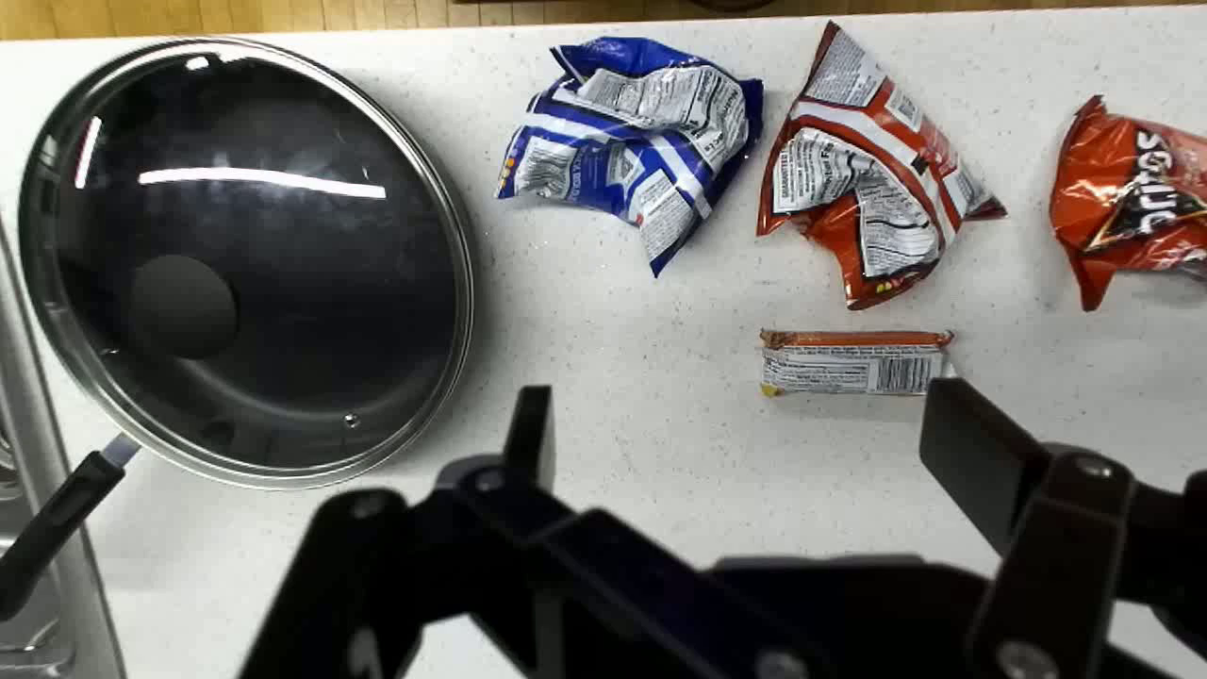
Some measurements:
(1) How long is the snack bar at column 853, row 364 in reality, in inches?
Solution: 4.6
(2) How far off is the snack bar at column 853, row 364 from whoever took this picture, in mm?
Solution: 442
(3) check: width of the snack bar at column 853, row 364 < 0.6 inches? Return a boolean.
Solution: false
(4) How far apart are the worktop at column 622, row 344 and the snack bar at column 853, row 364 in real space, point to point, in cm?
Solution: 15.2
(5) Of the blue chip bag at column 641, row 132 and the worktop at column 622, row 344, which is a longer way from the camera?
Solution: worktop
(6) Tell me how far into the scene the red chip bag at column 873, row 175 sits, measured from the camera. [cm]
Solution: 39.0
